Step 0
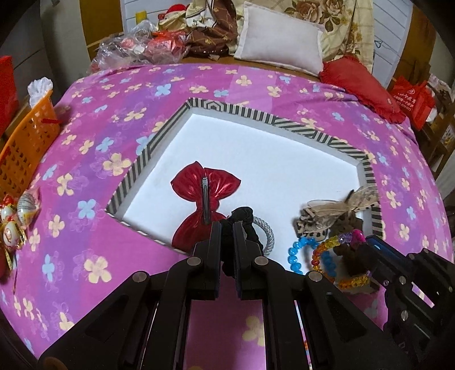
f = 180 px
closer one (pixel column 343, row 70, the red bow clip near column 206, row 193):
the red bow clip near column 206, row 193
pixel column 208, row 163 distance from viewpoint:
0.239 m
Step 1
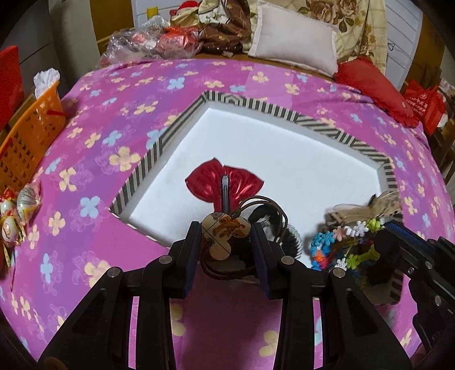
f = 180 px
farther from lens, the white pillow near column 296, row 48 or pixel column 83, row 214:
the white pillow near column 296, row 48
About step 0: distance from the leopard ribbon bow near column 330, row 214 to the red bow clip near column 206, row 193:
0.142 m
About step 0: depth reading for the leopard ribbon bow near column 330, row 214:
0.171 m
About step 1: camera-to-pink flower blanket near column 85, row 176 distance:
0.194 m
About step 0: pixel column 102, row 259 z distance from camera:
0.161 m
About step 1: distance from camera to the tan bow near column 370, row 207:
0.153 m
